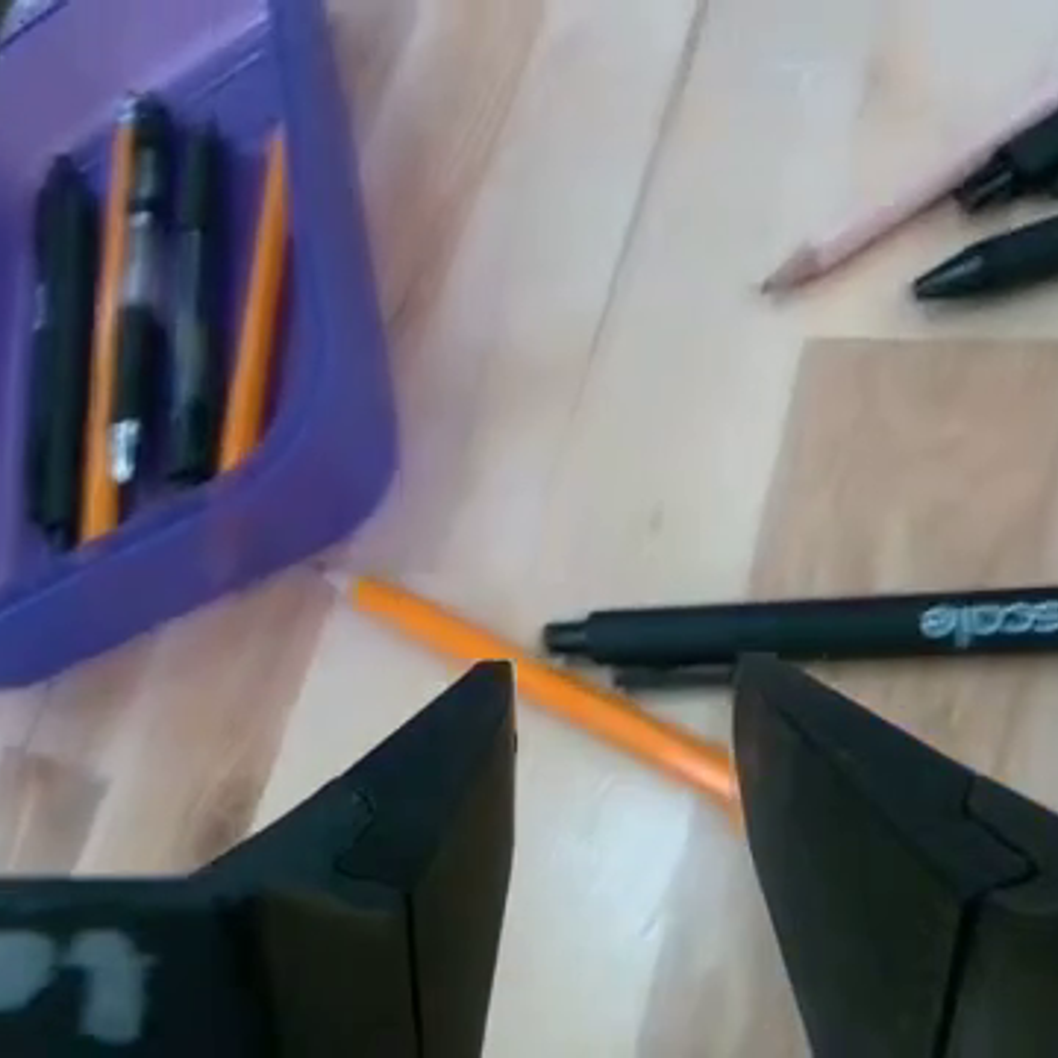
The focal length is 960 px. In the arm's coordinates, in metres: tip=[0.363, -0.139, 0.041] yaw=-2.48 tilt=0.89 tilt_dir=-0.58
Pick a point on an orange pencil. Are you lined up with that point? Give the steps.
Orange pencil: pixel (542, 697)
Going straight down, the gripper lands at: (734, 794)
Gap right in the picture ~ -0.032 m
Gap up in the picture ~ 0.020 m
Picture right, in the arm's axes = (cos(yaw), sin(yaw)) = (cos(-2.48), sin(-2.48)) = (-0.789, -0.614)
Picture up, in the arm's axes = (-sin(yaw), cos(yaw)) = (0.614, -0.789)
Move = gap right * picture right + gap up * picture up = -0.032 * (-0.789, -0.614) + 0.020 * (0.614, -0.789) = (0.038, 0.004) m
New position = tip + move = (0.363, -0.139) + (0.038, 0.004) = (0.401, -0.135) m
Length of the move = sqrt(0.038**2 + 0.004**2) = 0.038 m
Lined up (within 0.02 m)? 0.038 >= 0.02, so no
